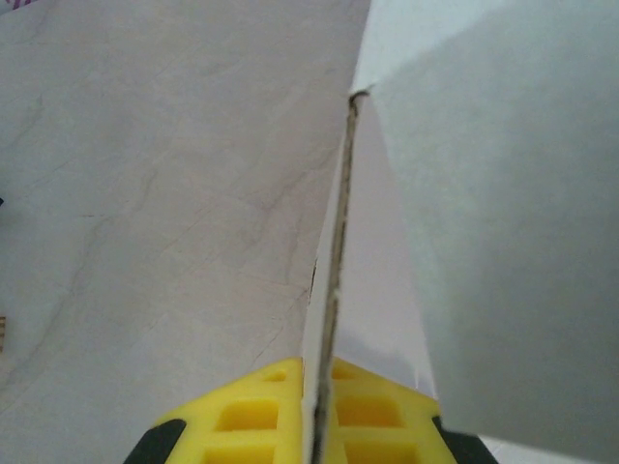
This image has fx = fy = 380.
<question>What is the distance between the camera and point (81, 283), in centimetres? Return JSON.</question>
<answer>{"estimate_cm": 31.1}</answer>
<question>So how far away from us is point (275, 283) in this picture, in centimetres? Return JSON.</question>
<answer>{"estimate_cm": 32.2}</answer>
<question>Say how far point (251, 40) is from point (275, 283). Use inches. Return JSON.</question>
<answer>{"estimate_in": 10.5}</answer>
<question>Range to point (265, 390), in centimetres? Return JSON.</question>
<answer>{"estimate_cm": 7.3}</answer>
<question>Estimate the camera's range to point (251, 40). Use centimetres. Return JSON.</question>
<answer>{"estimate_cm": 40.7}</answer>
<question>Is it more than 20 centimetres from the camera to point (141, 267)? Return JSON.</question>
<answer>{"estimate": true}</answer>
